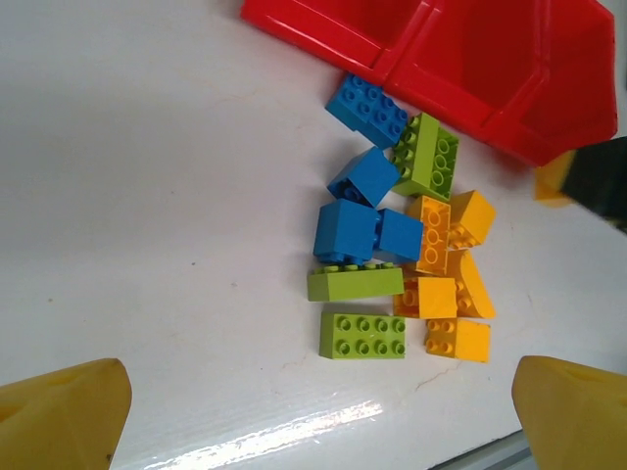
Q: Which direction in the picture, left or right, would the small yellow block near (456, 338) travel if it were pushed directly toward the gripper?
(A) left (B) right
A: A
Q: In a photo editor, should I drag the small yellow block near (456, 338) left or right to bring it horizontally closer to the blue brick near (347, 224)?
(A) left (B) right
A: A
